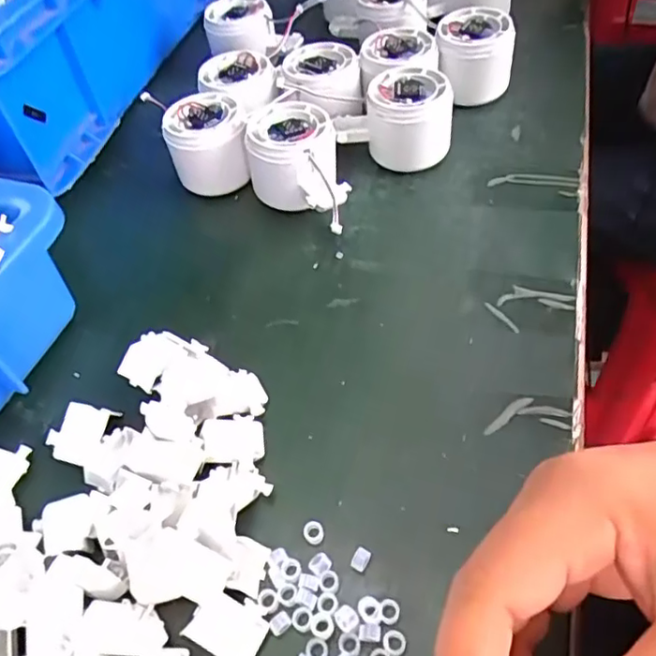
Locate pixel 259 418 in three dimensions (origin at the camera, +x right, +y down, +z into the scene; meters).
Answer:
(-0.035, 0.046, 0.302)

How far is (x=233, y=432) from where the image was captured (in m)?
0.294

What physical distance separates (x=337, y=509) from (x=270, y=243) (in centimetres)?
19.0

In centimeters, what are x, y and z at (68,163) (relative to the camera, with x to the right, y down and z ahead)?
(-19.0, -12.1, 43.3)

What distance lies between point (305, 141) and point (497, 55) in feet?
0.562

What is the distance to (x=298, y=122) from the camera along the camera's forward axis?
385 mm

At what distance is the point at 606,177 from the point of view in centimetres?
66.5

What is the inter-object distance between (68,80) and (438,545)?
1.316 feet

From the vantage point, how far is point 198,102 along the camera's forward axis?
41.3cm

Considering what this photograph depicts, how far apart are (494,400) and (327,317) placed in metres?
0.106

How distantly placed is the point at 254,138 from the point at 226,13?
0.194m

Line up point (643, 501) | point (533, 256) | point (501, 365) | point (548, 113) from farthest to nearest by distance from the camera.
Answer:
point (548, 113)
point (533, 256)
point (501, 365)
point (643, 501)

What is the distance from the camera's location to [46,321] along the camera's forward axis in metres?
0.338

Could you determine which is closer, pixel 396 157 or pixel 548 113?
pixel 396 157

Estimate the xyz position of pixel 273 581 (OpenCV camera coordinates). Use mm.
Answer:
(-24, 109, 253)

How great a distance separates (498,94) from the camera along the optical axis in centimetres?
45.6

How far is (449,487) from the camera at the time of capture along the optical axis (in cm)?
27.3

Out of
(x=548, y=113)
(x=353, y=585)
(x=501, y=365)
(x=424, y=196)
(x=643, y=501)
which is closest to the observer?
(x=643, y=501)

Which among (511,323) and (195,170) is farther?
(195,170)

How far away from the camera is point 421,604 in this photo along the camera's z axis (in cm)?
24.2

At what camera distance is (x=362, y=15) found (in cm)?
48.6

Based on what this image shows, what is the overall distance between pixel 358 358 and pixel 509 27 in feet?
0.913

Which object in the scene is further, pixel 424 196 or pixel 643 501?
pixel 424 196
